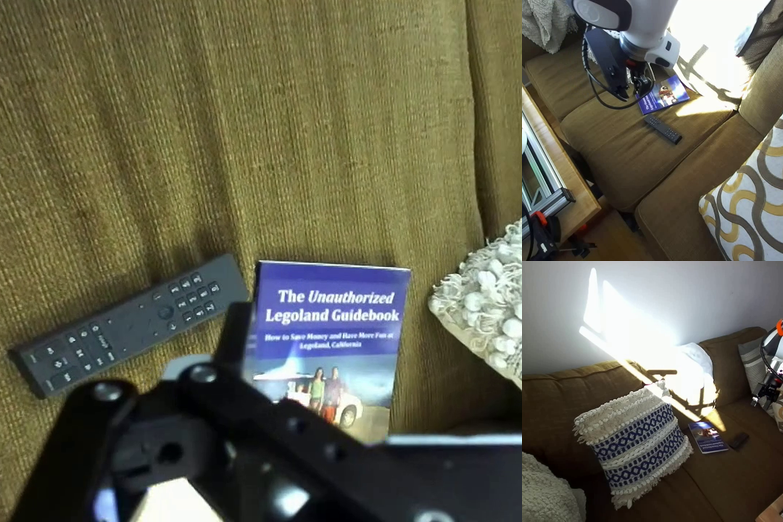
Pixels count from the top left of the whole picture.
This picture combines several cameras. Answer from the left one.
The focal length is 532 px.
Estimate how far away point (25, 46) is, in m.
0.365
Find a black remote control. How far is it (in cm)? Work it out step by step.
Pixel: (132, 326)
Opposite edges: (24, 376), (242, 279)
Size in the image = √((242 - 24)² + (376 - 279)²) = 239 px
Physical size ≈ 17.8 cm
Depth = focal length × physical size / size in the image = 532 × 17.8 / 239 = 39.6 cm
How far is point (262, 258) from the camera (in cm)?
46.3
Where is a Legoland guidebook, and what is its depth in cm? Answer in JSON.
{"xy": [328, 349], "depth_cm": 49.8}
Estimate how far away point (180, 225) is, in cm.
42.5
